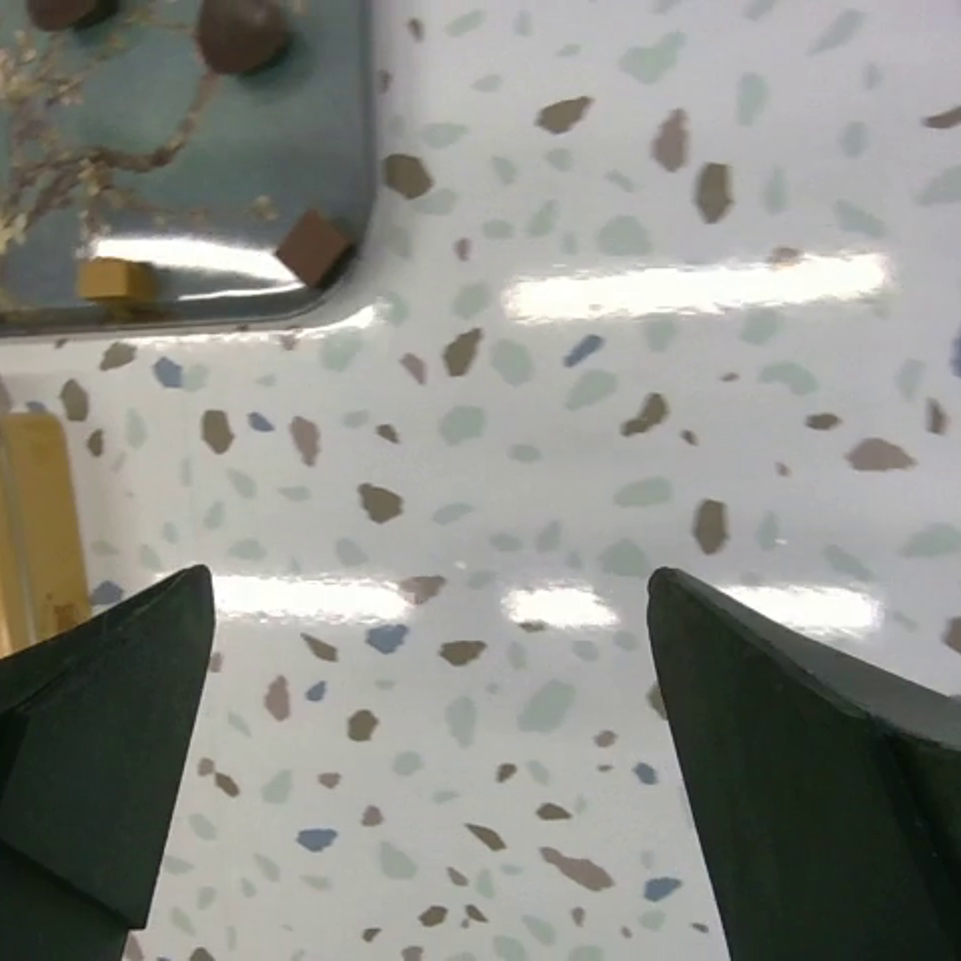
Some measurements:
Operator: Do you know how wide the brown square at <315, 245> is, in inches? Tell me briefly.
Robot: Looks like 0.8 inches.
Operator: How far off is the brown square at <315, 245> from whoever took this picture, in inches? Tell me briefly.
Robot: 11.4 inches.
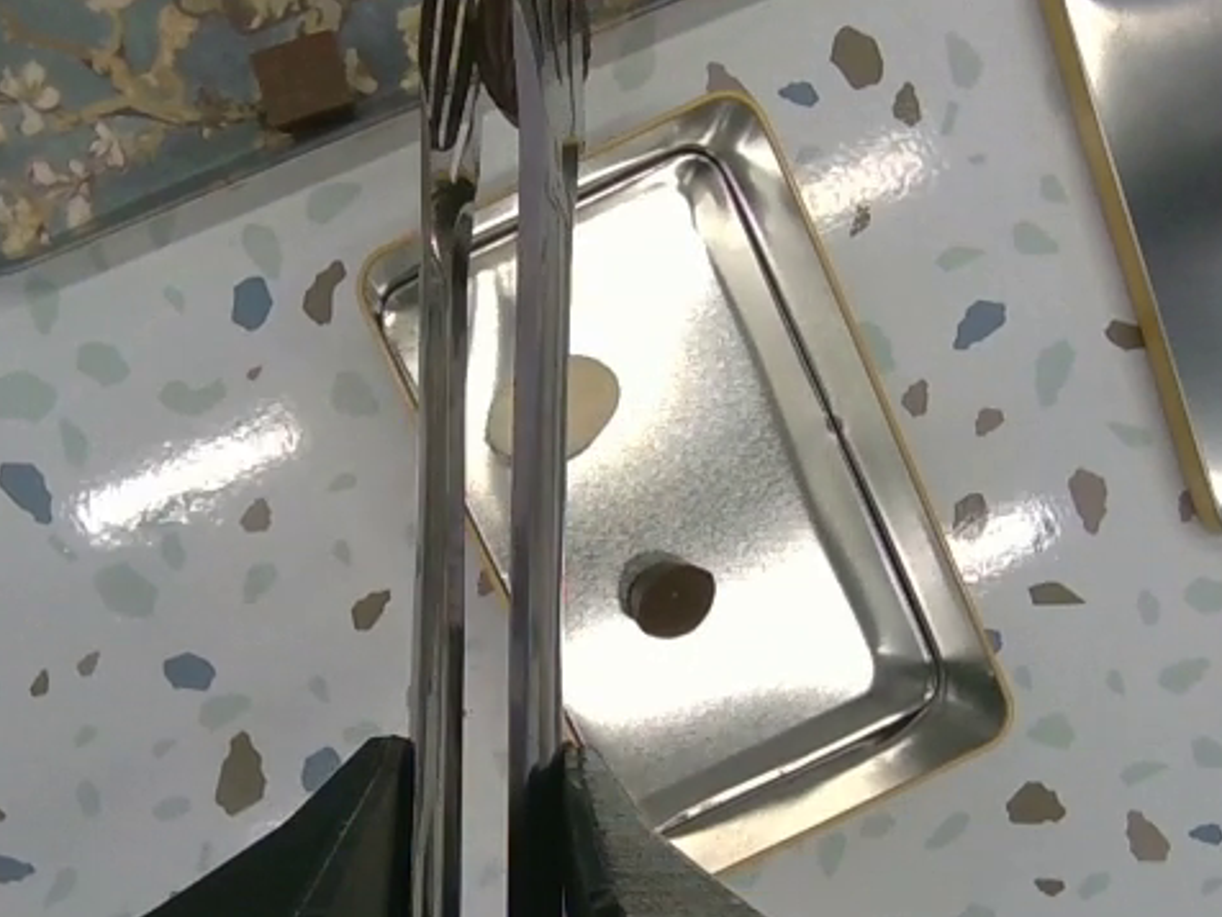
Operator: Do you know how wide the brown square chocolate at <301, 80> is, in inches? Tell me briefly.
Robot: Looks like 0.9 inches.
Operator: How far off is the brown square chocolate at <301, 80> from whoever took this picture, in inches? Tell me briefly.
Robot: 10.8 inches.
